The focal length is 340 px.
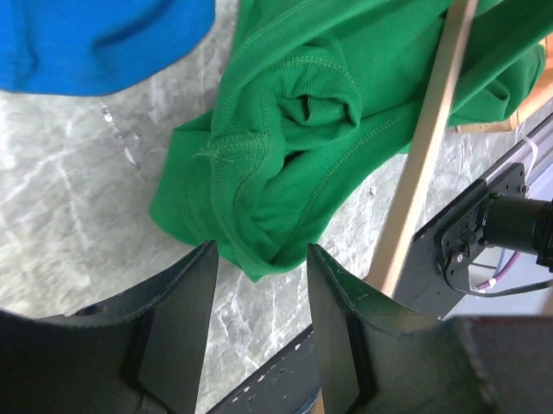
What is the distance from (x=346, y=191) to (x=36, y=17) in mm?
176

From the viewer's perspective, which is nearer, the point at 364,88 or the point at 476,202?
the point at 364,88

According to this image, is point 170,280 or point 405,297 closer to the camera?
point 170,280

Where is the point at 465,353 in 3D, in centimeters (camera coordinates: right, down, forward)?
(1.8, 1.4, 3.2)

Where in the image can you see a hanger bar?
(423, 146)

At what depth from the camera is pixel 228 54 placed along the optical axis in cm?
21.1

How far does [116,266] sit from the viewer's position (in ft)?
0.636

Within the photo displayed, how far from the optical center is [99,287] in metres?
0.191

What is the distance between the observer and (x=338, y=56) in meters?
0.180

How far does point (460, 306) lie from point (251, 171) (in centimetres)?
38.9

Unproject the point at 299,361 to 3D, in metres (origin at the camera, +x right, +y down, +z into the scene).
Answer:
(0.020, 0.130, 0.286)

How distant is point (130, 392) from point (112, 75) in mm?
158

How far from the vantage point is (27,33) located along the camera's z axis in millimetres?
146

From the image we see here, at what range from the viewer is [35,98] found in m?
0.161

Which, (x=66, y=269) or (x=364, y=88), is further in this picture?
(x=364, y=88)

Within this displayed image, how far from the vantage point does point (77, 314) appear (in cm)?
7.2

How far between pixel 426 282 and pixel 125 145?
33.3cm

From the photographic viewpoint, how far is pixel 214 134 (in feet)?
0.492
